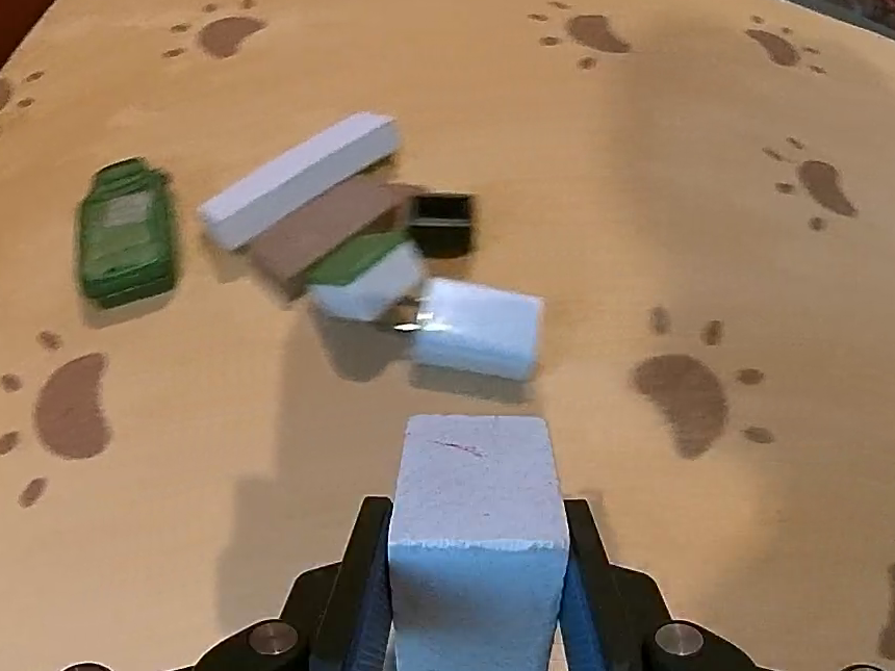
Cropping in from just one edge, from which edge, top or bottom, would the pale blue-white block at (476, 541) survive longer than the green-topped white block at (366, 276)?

top

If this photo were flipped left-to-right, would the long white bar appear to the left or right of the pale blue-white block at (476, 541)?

right

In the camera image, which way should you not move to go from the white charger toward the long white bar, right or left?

right

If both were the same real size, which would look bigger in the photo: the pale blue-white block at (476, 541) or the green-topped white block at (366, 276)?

the pale blue-white block

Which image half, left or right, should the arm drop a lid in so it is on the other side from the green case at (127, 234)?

right

